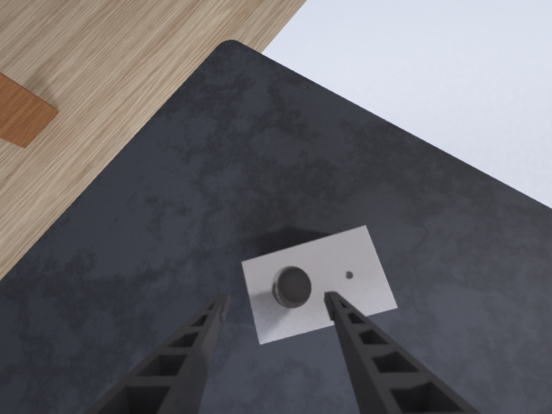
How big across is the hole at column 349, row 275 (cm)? 0.5
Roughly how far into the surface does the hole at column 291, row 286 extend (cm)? 3.5
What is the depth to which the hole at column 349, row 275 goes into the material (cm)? 0.3
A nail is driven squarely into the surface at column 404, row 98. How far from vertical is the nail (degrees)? 0
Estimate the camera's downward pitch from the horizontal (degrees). 72
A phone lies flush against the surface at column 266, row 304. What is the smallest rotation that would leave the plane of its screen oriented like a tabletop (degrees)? 0
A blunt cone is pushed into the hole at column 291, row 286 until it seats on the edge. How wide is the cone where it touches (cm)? 2.4
